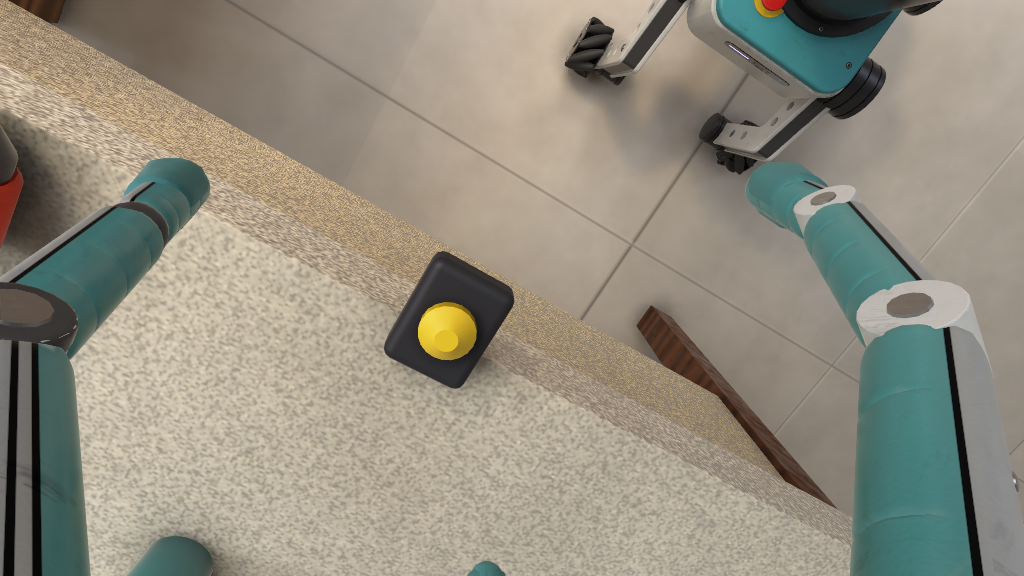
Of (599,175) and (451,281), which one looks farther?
(599,175)

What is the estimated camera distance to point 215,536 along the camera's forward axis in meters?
0.49

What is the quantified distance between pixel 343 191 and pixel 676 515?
56.1cm

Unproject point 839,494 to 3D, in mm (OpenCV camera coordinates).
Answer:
(872, 550, 1485)

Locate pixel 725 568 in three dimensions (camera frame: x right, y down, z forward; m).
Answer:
(0.202, 0.266, 0.528)

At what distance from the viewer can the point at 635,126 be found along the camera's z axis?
3.782ft

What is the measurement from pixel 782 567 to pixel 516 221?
0.83 meters

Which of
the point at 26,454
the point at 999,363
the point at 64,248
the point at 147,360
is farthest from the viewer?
the point at 999,363

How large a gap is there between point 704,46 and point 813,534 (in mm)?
929

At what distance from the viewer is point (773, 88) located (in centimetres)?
85.0

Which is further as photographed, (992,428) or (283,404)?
(283,404)

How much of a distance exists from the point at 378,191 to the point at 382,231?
51.0cm

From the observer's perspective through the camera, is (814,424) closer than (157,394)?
No

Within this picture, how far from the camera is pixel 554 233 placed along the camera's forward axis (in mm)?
1217

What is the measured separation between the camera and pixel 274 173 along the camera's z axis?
0.66 metres

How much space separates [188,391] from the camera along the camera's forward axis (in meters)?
0.44

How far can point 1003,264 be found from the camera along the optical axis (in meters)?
1.29

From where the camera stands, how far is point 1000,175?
4.019 feet

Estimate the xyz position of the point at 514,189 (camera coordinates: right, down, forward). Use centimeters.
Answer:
(0.5, -20.9, 118.2)

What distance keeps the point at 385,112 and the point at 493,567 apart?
1.05 metres

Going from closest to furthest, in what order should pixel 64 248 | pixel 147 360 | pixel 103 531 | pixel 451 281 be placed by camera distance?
pixel 64 248 < pixel 451 281 < pixel 147 360 < pixel 103 531

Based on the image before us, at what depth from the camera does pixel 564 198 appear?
1.19 meters

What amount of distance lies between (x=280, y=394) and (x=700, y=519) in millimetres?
384
